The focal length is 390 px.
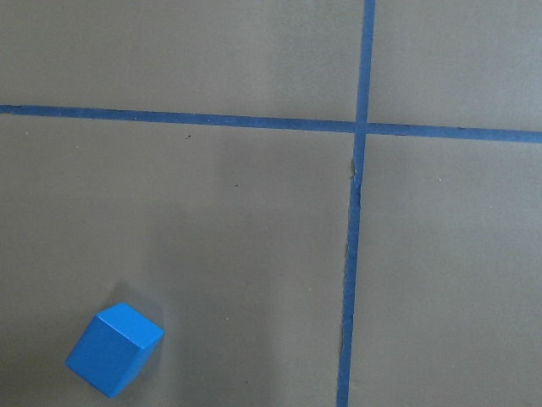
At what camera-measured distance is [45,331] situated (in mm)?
371

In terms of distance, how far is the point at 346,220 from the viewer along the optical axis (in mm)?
355

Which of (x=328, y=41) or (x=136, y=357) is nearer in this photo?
(x=136, y=357)

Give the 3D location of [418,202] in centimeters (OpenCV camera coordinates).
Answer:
(13.1, 0.0, 35.1)

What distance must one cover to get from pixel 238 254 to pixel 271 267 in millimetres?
33

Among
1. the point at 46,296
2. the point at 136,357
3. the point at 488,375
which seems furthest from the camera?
the point at 46,296

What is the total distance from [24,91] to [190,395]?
33.3 cm

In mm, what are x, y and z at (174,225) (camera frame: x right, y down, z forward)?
(-91, 21, 366)

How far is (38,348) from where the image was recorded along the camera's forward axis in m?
0.370

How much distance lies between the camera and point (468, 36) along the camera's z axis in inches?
13.97

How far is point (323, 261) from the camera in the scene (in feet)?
1.162

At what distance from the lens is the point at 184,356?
1.180ft

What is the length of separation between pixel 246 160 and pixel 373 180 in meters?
0.118

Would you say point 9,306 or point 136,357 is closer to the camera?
point 136,357

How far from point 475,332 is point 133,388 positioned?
1.025ft

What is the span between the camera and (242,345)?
0.356 meters

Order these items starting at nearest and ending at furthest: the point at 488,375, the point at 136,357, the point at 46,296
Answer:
1. the point at 136,357
2. the point at 488,375
3. the point at 46,296

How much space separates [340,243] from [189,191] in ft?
0.484

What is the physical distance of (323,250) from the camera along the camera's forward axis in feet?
1.164

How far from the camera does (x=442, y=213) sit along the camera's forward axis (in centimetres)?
34.9

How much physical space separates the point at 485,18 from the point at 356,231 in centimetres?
22.7

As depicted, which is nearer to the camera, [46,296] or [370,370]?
[370,370]

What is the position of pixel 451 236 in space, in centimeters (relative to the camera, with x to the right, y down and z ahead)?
(15.9, 3.1, 34.7)
